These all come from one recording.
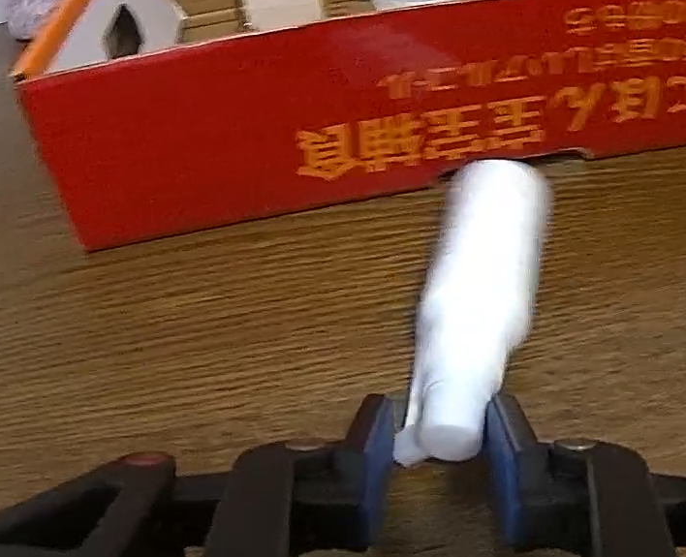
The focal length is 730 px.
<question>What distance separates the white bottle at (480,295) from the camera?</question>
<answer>Roughly 7.0 inches</answer>
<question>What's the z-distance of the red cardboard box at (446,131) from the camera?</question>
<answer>Roughly 9.4 inches</answer>
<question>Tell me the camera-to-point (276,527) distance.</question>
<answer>Roughly 3.2 inches</answer>
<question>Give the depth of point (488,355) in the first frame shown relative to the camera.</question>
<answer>Roughly 6.5 inches</answer>
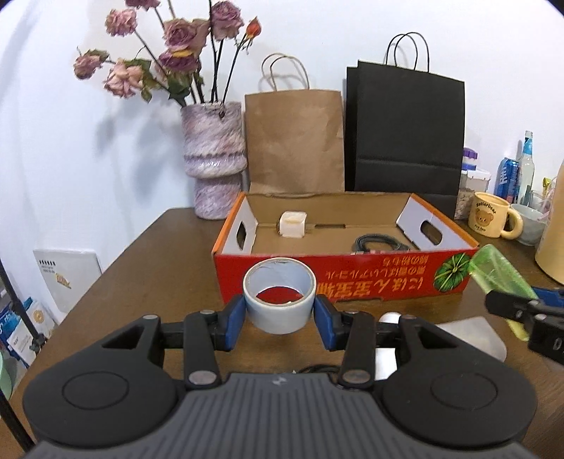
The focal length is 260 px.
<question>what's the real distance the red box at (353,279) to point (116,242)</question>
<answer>Roughly 28.8 inches</answer>
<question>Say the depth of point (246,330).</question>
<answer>Roughly 10.4 inches</answer>
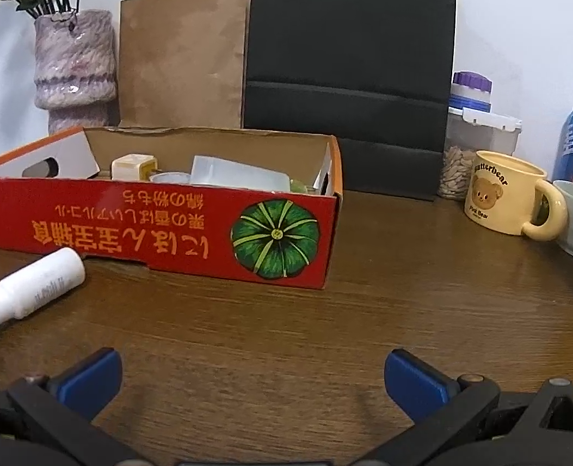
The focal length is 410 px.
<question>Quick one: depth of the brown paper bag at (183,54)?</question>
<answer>Roughly 20.2 inches</answer>
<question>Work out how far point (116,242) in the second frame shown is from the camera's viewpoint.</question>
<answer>Roughly 27.9 inches</answer>
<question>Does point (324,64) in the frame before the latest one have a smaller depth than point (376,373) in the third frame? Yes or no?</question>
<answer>No</answer>
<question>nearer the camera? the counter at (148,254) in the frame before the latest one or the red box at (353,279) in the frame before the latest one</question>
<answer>The red box</answer>
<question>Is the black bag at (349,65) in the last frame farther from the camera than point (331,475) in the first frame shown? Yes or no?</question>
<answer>Yes</answer>
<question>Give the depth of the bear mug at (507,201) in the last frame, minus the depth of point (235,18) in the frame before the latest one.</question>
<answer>3.9 inches</answer>
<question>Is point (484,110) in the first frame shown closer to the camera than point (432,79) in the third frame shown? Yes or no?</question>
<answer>Yes</answer>
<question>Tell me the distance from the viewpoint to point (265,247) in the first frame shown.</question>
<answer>Roughly 9.6 inches</answer>
